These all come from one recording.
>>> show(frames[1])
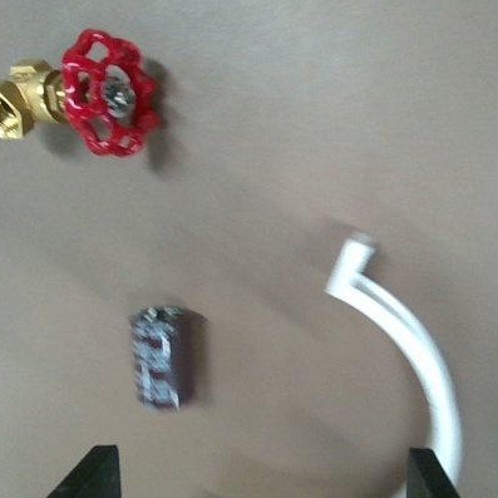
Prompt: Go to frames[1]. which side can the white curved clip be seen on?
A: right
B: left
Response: A

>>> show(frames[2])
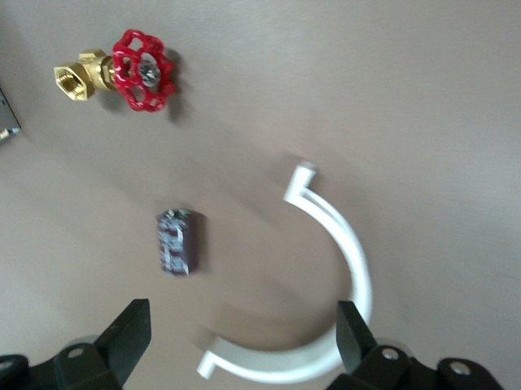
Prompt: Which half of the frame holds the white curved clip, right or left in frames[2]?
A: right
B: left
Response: A

